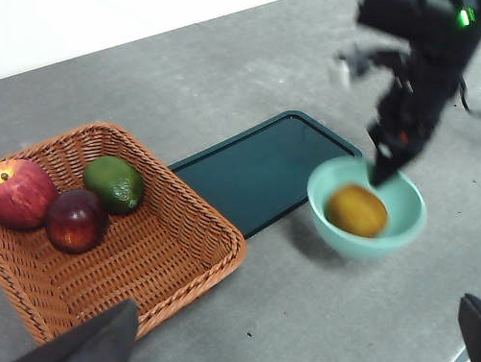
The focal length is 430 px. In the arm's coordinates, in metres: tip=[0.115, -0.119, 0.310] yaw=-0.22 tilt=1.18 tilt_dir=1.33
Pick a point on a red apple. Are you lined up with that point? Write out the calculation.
Red apple: pixel (20, 191)
Going straight down, the gripper lands: below the picture
Gap right in the picture ≈ -0.280 m
Gap up in the picture ≈ 0.270 m
Picture right, in the arm's axes = (cos(yaw), sin(yaw)) = (cos(-0.22), sin(-0.22)) = (0.976, -0.218)
Picture up, in the arm's axes = (-sin(yaw), cos(yaw)) = (0.218, 0.976)
Move = gap right × picture right + gap up × picture up = -0.280 × (0.976, -0.218) + 0.270 × (0.218, 0.976) = (-0.214, 0.325) m
Target = tip + move = (0.115, -0.119) + (-0.214, 0.325) = (-0.099, 0.206) m
Length of the move = √((-0.214)² + 0.325²) = 0.389 m
Lined up (within 0.02 m)? 0.389 ≥ 0.02, so no
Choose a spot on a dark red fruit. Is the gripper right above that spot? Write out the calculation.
Dark red fruit: pixel (76, 221)
Going straight down, the gripper lands: below the picture
Gap right in the picture ≈ -0.219 m
Gap up in the picture ≈ 0.245 m
Picture right, in the arm's axes = (cos(yaw), sin(yaw)) = (cos(-0.22), sin(-0.22)) = (0.976, -0.218)
Picture up, in the arm's axes = (-sin(yaw), cos(yaw)) = (0.218, 0.976)
Move = gap right × picture right + gap up × picture up = -0.219 × (0.976, -0.218) + 0.245 × (0.218, 0.976) = (-0.160, 0.287) m
Target = tip + move = (0.115, -0.119) + (-0.160, 0.287) = (-0.045, 0.168) m
Length of the move = √((-0.160)² + 0.287²) = 0.329 m
Lined up (within 0.02 m)? 0.329 ≥ 0.02, so no
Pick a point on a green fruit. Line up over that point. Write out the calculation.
Green fruit: pixel (114, 183)
Going straight down, the gripper lands: below the picture
Gap right in the picture ≈ -0.197 m
Gap up in the picture ≈ 0.302 m
Picture right, in the arm's axes = (cos(yaw), sin(yaw)) = (cos(-0.22), sin(-0.22)) = (0.976, -0.218)
Picture up, in the arm's axes = (-sin(yaw), cos(yaw)) = (0.218, 0.976)
Move = gap right × picture right + gap up × picture up = -0.197 × (0.976, -0.218) + 0.302 × (0.218, 0.976) = (-0.126, 0.338) m
Target = tip + move = (0.115, -0.119) + (-0.126, 0.338) = (-0.011, 0.219) m
Length of the move = √((-0.126)² + 0.338²) = 0.361 m
Lined up before moving (within 0.02 m)? 0.361 ≥ 0.02, so no
